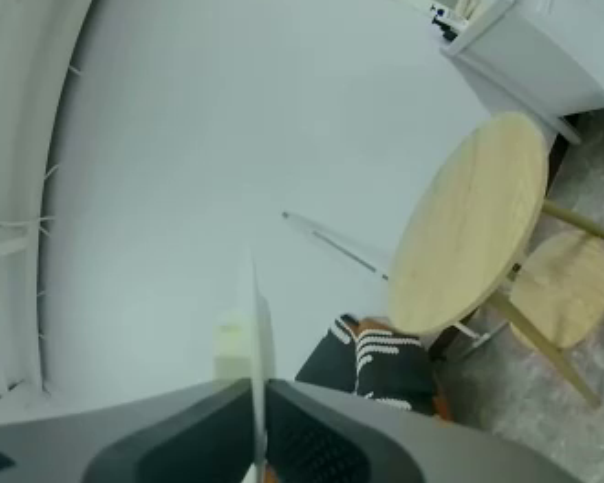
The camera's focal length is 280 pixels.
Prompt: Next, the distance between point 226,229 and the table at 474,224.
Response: About 112.4 centimetres, straight-line.

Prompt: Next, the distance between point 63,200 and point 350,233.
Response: About 184.3 centimetres, straight-line.

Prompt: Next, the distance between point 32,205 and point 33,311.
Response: About 95.8 centimetres, straight-line.

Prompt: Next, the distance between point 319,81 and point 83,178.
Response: About 149.7 centimetres, straight-line.

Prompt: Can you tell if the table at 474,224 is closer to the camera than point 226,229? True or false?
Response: True.

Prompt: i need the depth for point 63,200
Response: It's 145.6 centimetres away.

